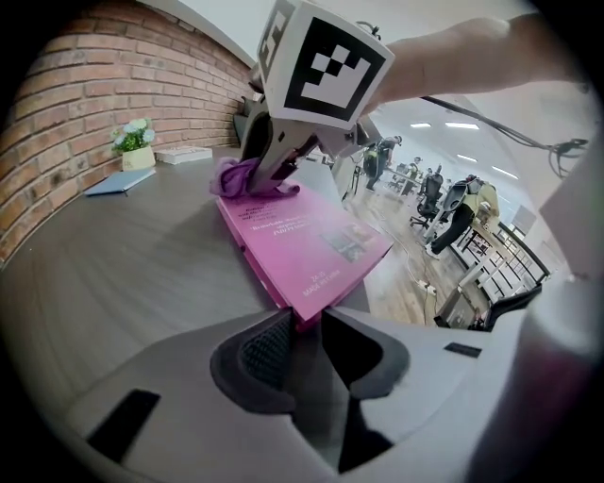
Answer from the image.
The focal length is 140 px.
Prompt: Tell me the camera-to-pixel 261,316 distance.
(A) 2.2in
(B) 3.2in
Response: B

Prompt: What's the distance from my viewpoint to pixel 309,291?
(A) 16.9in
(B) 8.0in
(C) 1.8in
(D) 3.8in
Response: D

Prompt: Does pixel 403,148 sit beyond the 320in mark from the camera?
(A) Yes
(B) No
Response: B

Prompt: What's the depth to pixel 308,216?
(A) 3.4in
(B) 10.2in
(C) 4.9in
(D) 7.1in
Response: D

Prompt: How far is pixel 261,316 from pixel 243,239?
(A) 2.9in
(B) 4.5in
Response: A

